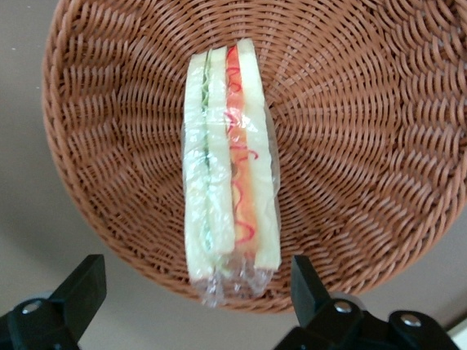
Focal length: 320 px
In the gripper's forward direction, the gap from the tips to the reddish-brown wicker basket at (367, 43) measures 0.078 metres.
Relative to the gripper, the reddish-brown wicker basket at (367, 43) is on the right.
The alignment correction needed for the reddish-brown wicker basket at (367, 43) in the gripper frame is 0.113 metres right and 0.122 metres up.
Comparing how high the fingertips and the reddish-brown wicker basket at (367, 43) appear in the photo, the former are lower.
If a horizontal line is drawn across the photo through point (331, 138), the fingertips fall below it.
